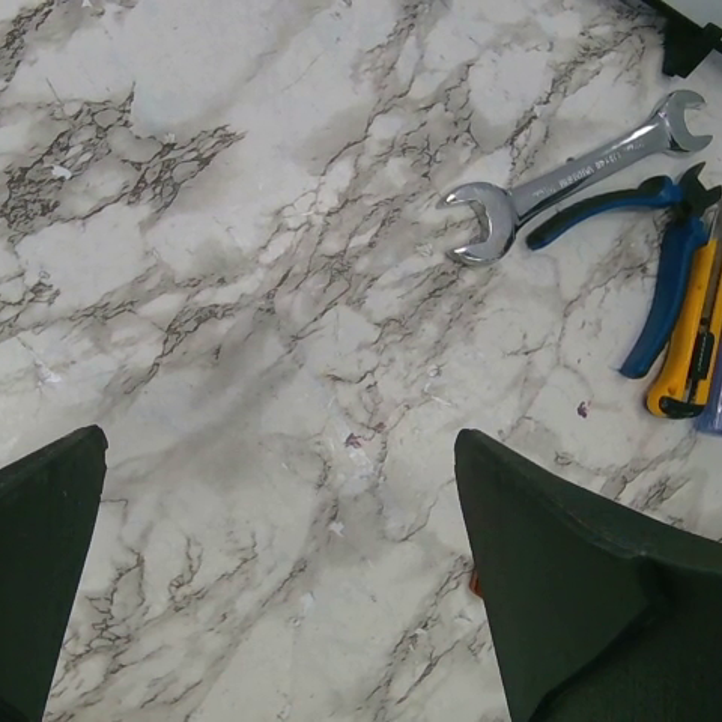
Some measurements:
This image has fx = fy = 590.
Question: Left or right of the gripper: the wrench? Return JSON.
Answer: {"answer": "right"}

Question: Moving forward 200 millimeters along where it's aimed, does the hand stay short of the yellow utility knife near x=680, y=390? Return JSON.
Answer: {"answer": false}

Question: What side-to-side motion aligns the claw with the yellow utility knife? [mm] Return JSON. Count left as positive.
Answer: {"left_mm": -240}

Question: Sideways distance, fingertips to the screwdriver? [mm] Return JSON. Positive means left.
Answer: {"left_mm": -271}

